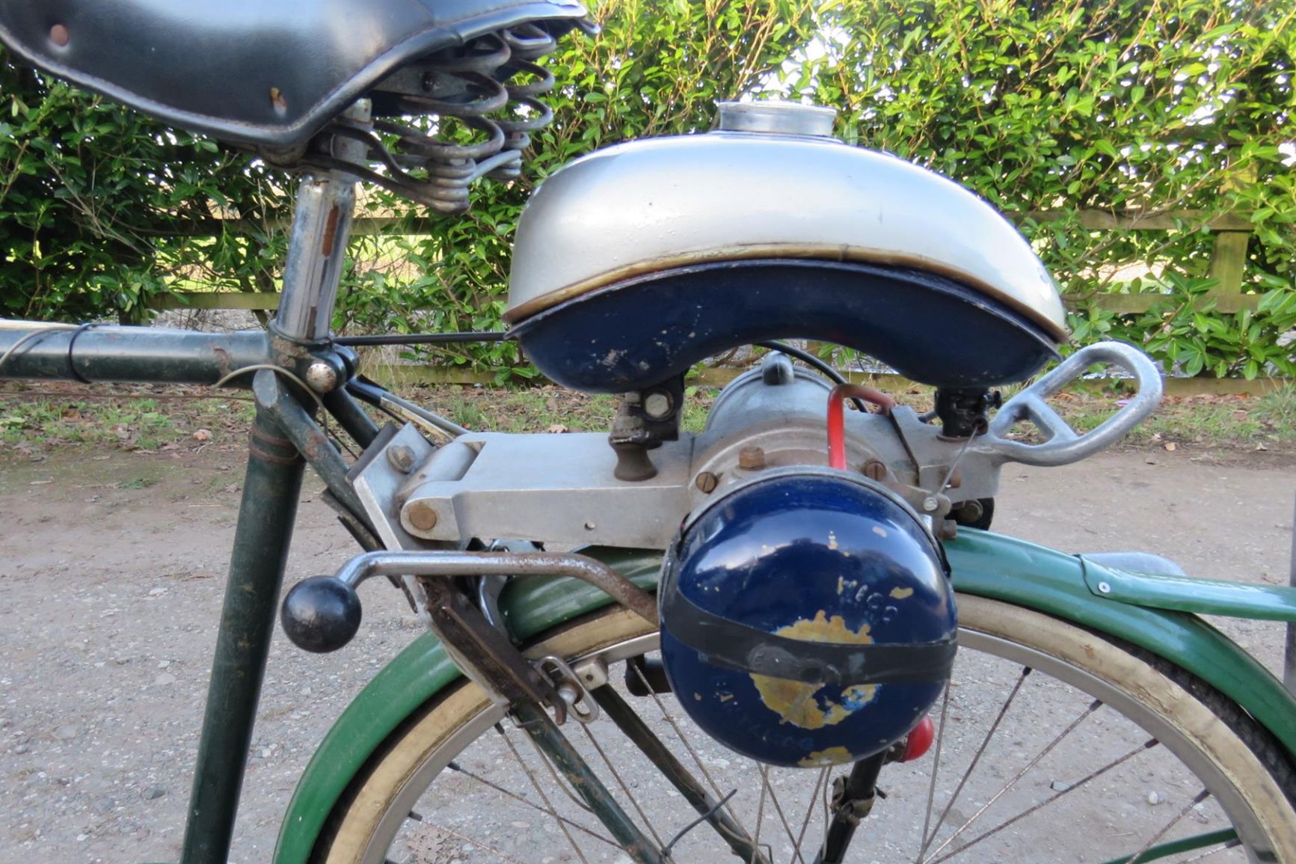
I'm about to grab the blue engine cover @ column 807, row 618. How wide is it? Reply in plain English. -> That'd be about 6.7 inches.
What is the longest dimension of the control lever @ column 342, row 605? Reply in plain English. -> close to 8.5 inches
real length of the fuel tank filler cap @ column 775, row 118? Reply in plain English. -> Roughly 2.8 inches.
